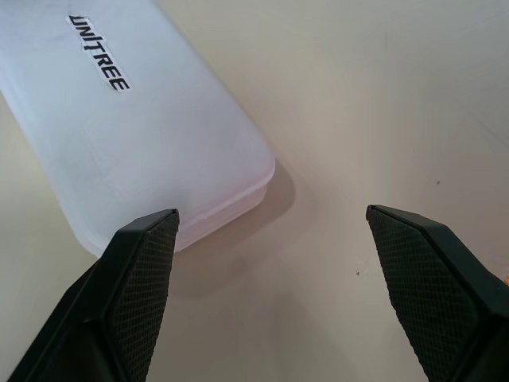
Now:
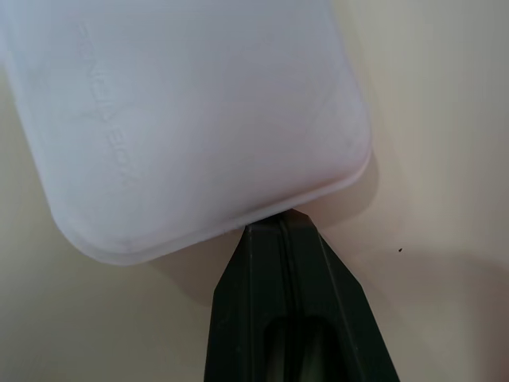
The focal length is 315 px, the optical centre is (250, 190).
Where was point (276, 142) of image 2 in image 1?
[233, 176]
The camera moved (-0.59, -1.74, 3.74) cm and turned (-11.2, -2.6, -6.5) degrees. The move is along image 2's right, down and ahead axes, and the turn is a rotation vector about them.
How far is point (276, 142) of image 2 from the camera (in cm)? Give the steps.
Same point in image 1: (233, 176)
Lens distortion: small
Without the rotation = (233, 176) rotated by (11.2, 2.6, 6.5) degrees = (252, 112)
Shift in y = 112 - 142 = -30 px
Pixels from centre = 112 - 190 = -78 px
Depth = (focal length * move down - pixels from centre * move ahead) / shift = (315 * (-1.74) - (-78) * 3.74) / (-30) = (-548.1 - (-291.72)) / (-30) = -256.38 / (-30) = 8.5 cm
